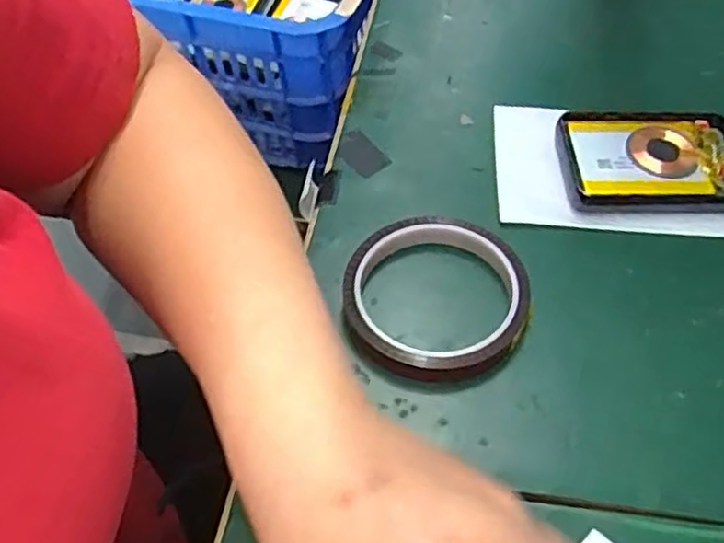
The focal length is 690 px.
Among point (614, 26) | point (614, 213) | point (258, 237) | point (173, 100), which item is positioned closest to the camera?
point (258, 237)

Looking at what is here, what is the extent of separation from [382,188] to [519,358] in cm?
13.3

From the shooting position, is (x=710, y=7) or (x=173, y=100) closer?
(x=173, y=100)

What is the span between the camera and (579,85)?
450mm

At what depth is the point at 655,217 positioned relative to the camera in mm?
381

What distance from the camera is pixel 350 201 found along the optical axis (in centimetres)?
39.9

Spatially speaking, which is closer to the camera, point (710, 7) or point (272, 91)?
point (710, 7)

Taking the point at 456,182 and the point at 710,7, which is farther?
the point at 710,7

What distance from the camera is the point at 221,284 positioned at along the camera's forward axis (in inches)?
10.24

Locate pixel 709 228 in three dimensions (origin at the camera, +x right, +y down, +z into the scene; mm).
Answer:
(197, -24, 378)

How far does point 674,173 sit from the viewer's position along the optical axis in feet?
1.272

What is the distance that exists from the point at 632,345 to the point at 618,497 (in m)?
0.077

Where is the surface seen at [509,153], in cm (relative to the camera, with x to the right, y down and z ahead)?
(9.0, -7.2, 41.6)

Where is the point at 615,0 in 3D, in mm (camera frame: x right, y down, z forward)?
(192, -205, 508)

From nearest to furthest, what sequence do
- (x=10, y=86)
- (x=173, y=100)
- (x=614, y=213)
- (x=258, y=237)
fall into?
(x=10, y=86)
(x=258, y=237)
(x=173, y=100)
(x=614, y=213)

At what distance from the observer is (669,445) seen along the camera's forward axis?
30.4 centimetres

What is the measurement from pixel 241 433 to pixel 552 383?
16.0cm

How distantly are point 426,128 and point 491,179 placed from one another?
59 millimetres

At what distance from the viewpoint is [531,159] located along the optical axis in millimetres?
411

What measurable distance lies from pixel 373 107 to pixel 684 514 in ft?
0.973

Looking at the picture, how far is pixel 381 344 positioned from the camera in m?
0.324

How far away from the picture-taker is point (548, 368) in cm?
33.0

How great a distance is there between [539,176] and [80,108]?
251mm
